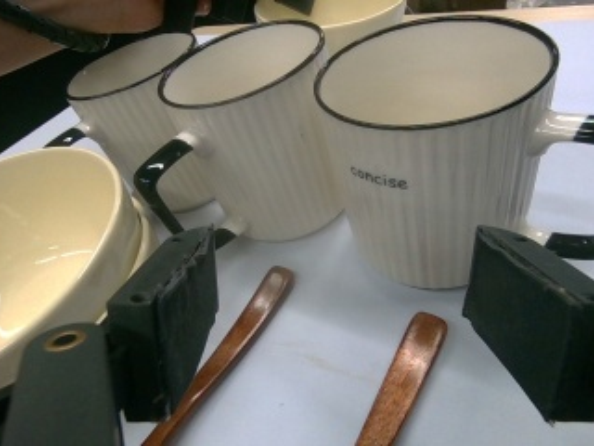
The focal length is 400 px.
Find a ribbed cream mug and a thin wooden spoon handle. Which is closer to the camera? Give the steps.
Ribbed cream mug: at (119, 106), depth ≈ 22.2 cm
Thin wooden spoon handle: at (426, 335), depth ≈ 17.3 cm
Depths: 17.3 < 22.2
Closer: thin wooden spoon handle
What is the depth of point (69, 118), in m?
0.474
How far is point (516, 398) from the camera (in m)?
0.154
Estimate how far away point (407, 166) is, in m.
0.139
